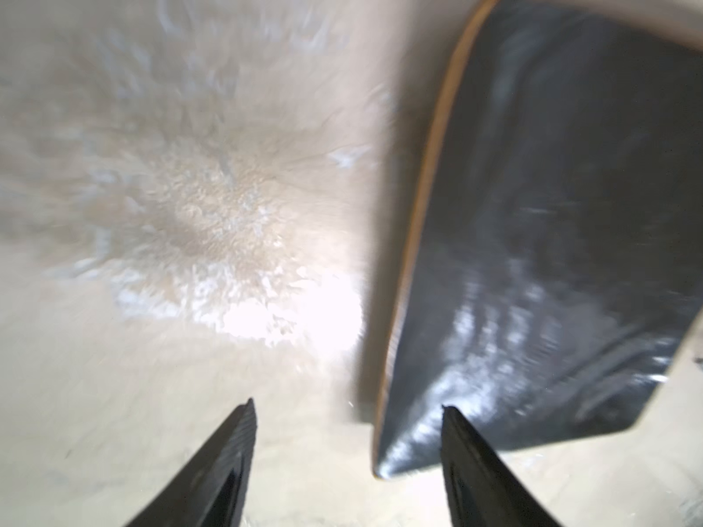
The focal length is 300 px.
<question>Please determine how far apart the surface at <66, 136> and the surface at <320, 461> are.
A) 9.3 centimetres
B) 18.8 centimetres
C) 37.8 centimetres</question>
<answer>B</answer>
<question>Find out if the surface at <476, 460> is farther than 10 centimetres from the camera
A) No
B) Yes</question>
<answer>A</answer>
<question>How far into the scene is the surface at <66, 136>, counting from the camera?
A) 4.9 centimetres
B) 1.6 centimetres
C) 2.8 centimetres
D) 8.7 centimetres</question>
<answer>D</answer>
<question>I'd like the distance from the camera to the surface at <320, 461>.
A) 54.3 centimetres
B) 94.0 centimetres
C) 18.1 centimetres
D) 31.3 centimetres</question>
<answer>C</answer>
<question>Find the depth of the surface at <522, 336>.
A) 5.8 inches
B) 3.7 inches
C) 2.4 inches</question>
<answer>A</answer>
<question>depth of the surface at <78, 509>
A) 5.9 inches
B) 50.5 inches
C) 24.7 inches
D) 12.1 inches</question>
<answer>A</answer>
